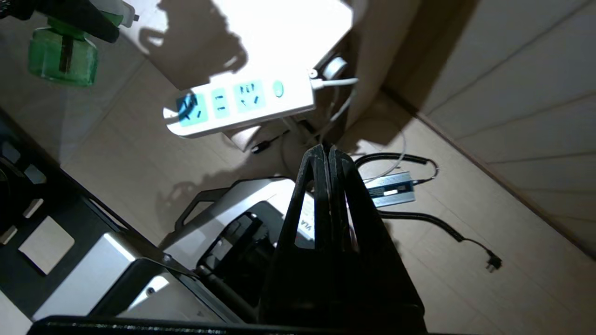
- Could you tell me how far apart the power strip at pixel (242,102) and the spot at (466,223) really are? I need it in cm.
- 97.8 cm
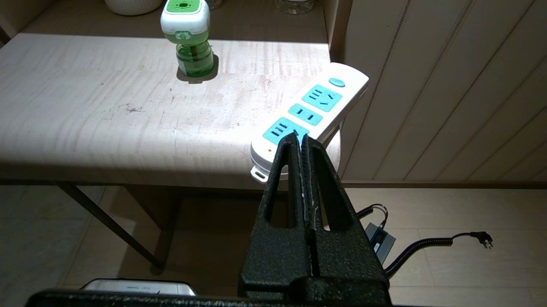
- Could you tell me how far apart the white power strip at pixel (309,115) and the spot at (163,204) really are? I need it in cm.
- 82.3 cm
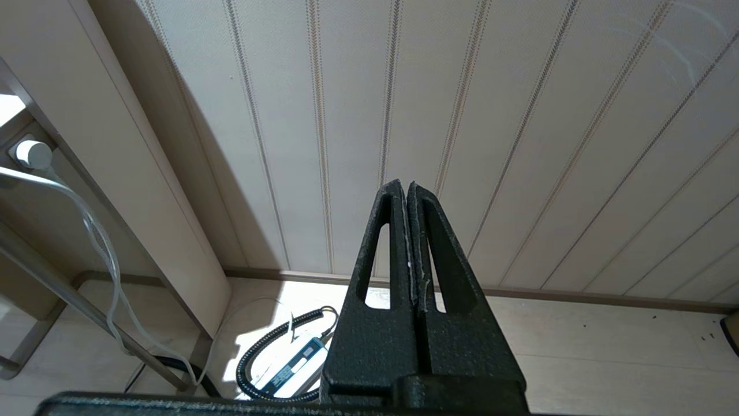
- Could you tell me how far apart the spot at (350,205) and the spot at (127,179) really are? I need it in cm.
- 44.0 cm
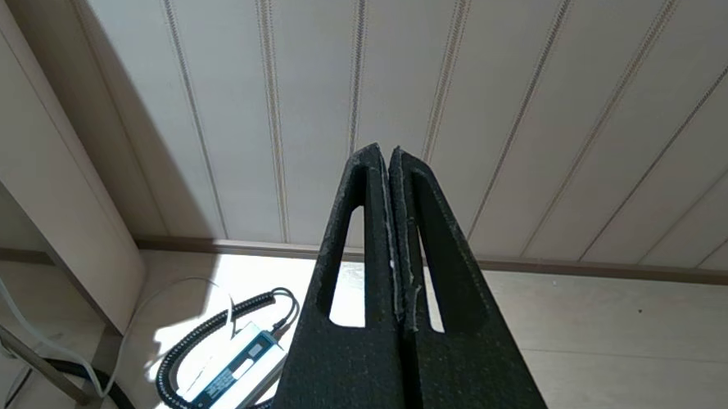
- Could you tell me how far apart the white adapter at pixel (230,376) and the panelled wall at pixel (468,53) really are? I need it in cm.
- 68.1 cm
